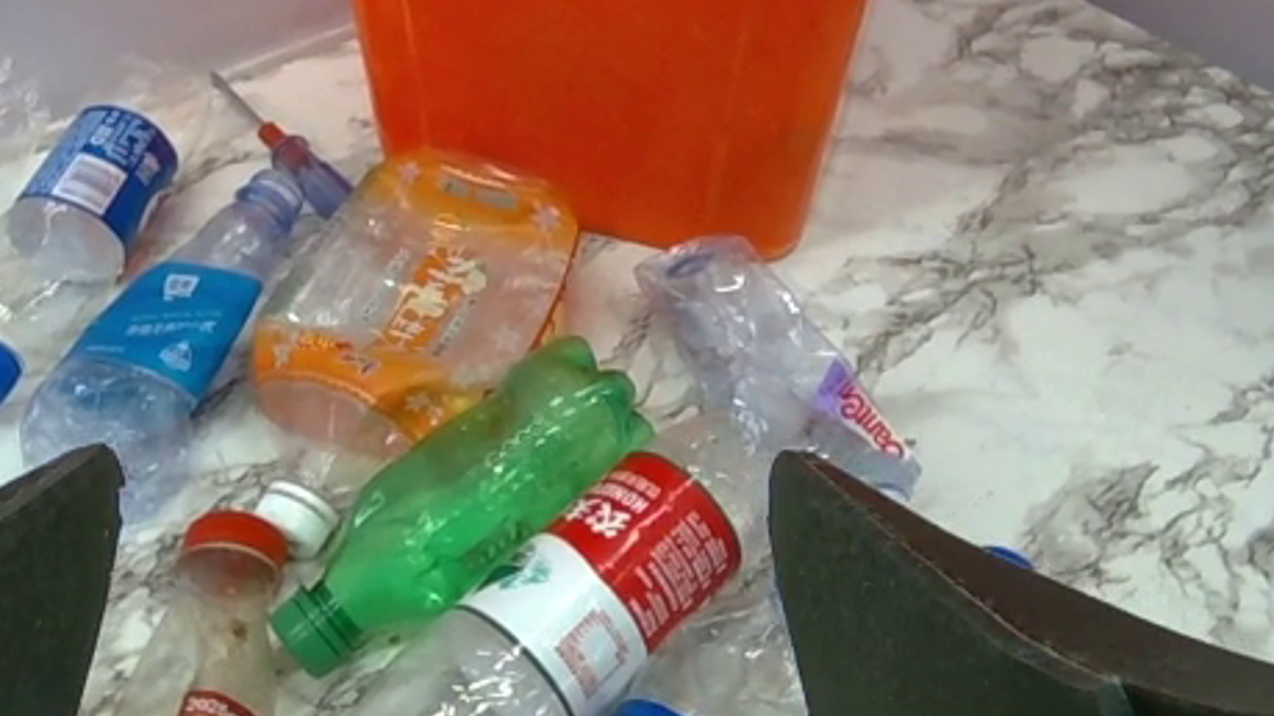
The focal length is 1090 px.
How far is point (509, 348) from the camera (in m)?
0.452
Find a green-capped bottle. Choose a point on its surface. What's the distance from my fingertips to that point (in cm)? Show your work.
Where the fingertips would meet: at (442, 476), depth ~ 14.9 cm
Green-capped bottle: at (442, 512), depth ~ 39.3 cm
Ahead = object depth - fingertip depth = 39.3 - 14.9 = 24.4 cm
Right of the fingertips ~ -1.1 cm
Down from the fingertips ~ 4.4 cm
Total distance = sqrt(ahead**2 + right**2 + down**2) = sqrt(24.4**2 + (-1.1)**2 + 4.4**2) = 24.8 cm
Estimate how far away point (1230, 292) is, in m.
0.526
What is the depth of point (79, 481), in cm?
13.5
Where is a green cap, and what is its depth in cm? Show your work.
Position in the image: (312, 628)
Edges: (289, 597), (339, 664)
Size in the image = sqrt((339 - 289)**2 + (664 - 597)**2) = 84 px
Actual size ~ 3.0 cm
Depth = focal length * actual size / size in the image = 1090 * 3.0 / 84 = 38.9 cm
